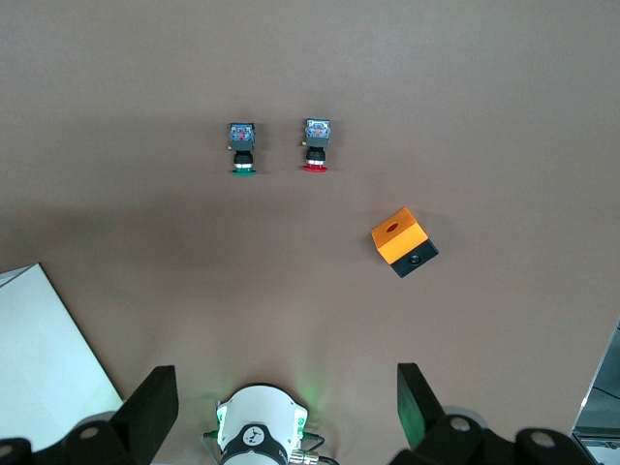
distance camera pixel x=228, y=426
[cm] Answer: around 72.2cm
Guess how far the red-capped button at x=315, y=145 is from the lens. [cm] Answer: around 55.8cm
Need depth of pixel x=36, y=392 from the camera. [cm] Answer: around 58.5cm
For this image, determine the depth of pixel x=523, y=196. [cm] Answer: around 61.5cm
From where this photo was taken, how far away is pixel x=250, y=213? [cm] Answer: around 62.9cm
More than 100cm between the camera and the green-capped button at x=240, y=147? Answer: no
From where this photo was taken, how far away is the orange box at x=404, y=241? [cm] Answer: around 56.2cm
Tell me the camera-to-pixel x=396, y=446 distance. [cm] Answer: around 84.3cm
